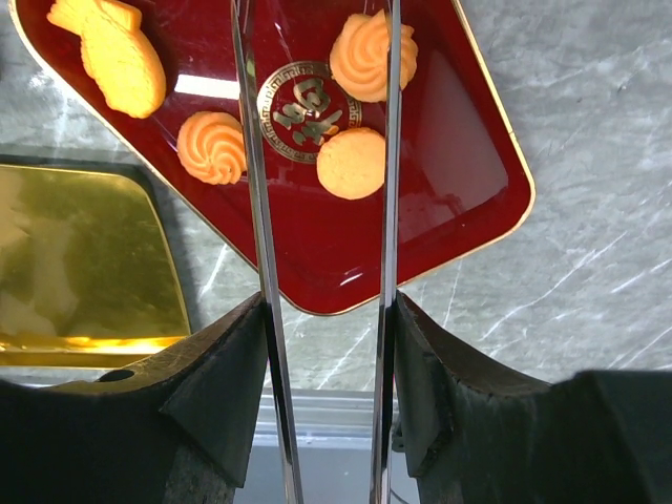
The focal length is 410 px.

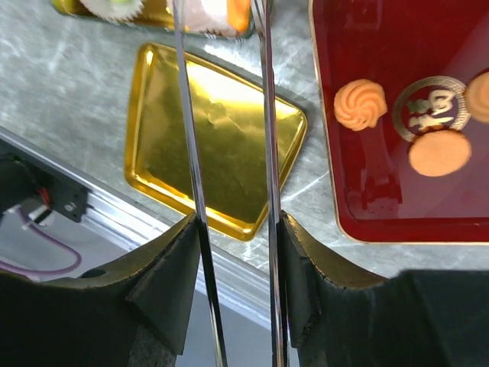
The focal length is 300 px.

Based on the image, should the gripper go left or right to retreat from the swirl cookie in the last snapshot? left
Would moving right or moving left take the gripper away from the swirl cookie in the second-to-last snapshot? right
